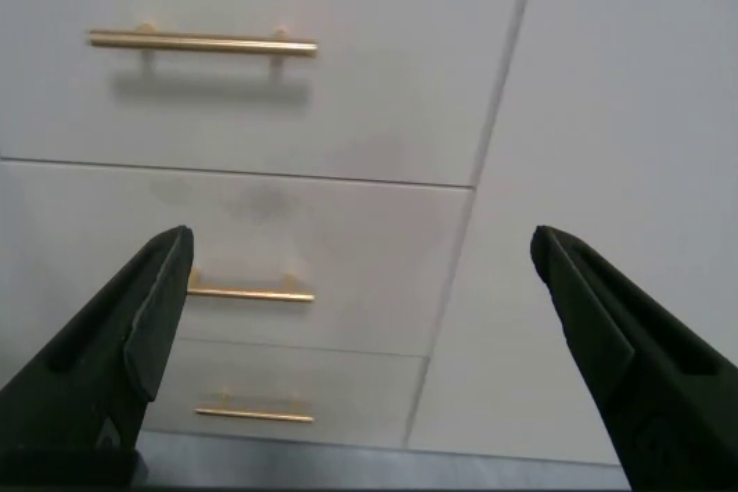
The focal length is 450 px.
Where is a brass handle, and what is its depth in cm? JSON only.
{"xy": [144, 39], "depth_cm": 27.7}
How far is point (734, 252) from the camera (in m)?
0.406
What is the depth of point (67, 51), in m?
0.310
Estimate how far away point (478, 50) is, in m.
0.298
